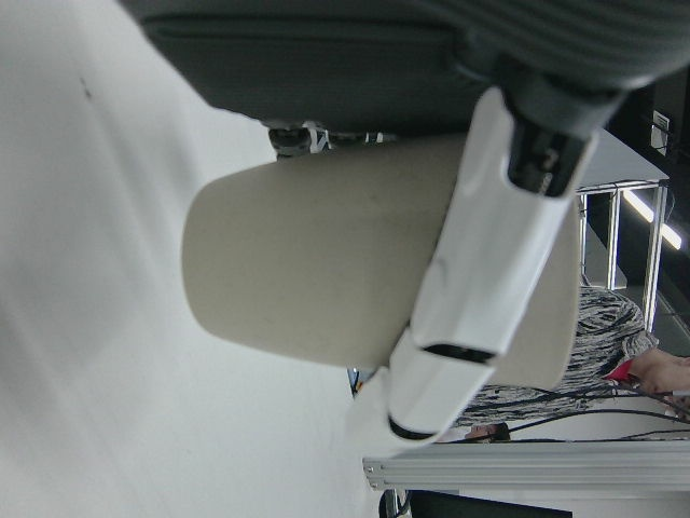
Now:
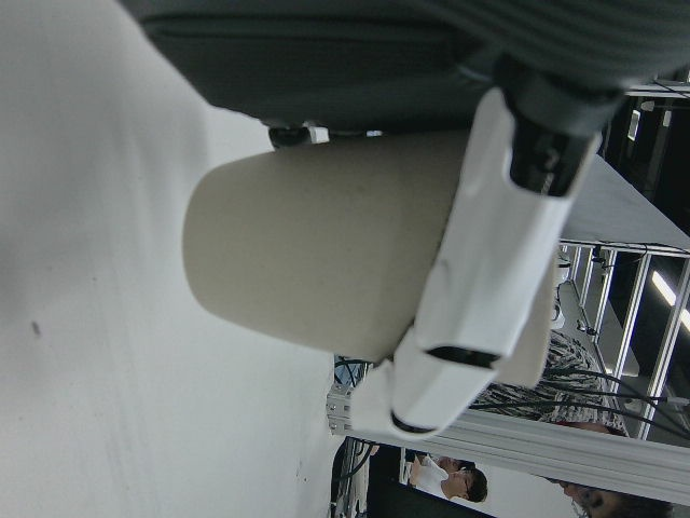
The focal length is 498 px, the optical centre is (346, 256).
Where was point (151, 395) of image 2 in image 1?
out of view
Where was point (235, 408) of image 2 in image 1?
out of view
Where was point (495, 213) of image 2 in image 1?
moved
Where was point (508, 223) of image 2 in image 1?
moved
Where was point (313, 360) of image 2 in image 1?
[345, 445]
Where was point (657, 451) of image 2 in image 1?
[674, 453]
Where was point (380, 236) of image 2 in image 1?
moved
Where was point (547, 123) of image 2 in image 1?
on the gripper
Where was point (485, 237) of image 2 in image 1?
moved
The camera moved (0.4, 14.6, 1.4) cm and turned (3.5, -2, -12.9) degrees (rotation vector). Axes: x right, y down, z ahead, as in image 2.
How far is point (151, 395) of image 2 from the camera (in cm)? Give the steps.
In image 1: out of view, so can't triangulate
Depth: about 29.3 cm
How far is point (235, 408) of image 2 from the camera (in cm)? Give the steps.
In image 1: out of view, so can't triangulate
Depth: about 40.6 cm
